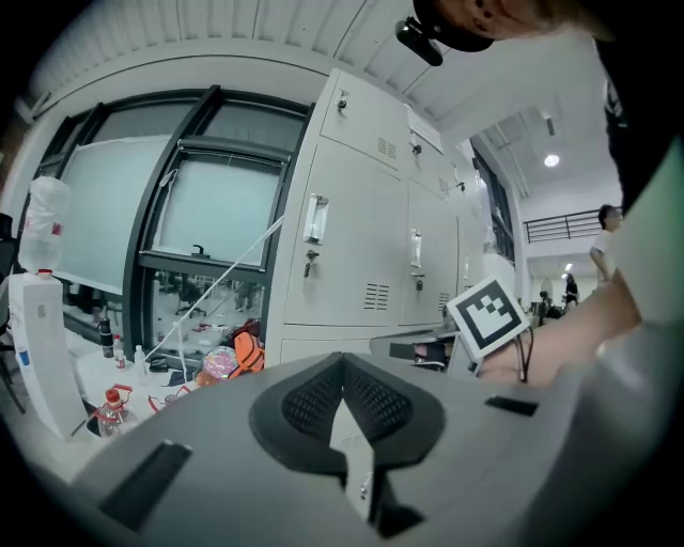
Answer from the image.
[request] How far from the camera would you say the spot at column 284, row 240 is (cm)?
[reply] ~29.9cm.
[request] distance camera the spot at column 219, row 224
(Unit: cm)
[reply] ~87.6cm.
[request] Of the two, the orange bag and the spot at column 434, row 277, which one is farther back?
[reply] The orange bag.
